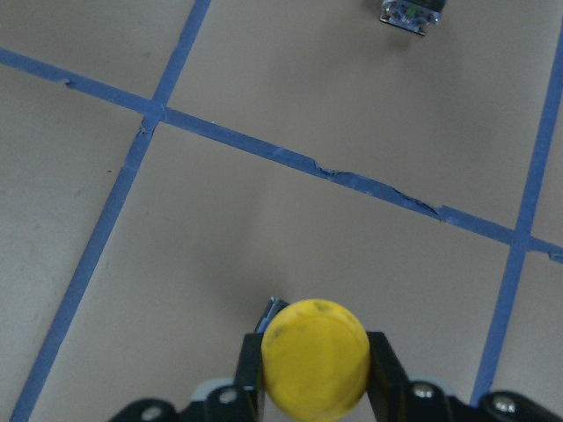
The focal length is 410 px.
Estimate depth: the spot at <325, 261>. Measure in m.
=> 0.242
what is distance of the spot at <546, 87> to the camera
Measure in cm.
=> 26.2
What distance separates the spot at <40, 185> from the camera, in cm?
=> 24.5
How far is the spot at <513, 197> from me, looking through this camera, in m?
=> 0.250
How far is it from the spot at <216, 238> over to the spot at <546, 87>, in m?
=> 0.231
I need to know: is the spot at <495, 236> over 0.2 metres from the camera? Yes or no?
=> yes
